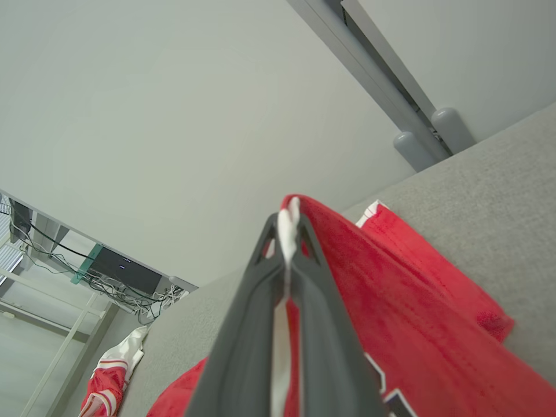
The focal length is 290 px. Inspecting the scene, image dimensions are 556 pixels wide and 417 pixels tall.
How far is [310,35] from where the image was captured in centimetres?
41.7

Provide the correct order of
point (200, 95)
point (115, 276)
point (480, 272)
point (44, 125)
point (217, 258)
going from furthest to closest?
1. point (115, 276)
2. point (217, 258)
3. point (44, 125)
4. point (200, 95)
5. point (480, 272)

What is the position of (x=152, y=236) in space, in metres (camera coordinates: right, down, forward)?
(-0.388, 0.085, 0.891)

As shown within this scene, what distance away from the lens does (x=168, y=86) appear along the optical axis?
0.521 metres

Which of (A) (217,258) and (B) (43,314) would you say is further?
(B) (43,314)

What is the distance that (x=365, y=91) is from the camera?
0.459 meters

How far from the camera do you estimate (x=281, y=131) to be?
1.770 feet

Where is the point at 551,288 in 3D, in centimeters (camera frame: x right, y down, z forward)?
(13.2, 3.9, 12.7)

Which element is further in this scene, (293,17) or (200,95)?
(200,95)

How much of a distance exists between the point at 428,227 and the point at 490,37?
1.101ft

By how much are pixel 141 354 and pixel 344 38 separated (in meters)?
0.629

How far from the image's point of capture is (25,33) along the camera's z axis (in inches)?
19.37

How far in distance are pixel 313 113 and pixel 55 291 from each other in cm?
259.3

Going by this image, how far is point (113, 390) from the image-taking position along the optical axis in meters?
0.447

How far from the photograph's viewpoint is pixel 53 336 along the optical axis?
7.387ft

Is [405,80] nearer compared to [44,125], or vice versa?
[405,80]

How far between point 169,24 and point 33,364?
2.792 meters

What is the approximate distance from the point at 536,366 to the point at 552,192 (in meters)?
0.100

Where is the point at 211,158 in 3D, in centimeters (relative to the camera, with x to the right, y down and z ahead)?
(-14.5, -11.0, 62.2)

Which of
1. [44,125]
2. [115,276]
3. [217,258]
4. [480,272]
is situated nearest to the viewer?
[480,272]

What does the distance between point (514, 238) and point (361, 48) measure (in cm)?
37.3

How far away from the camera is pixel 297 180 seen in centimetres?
61.5

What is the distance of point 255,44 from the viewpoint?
1.447ft
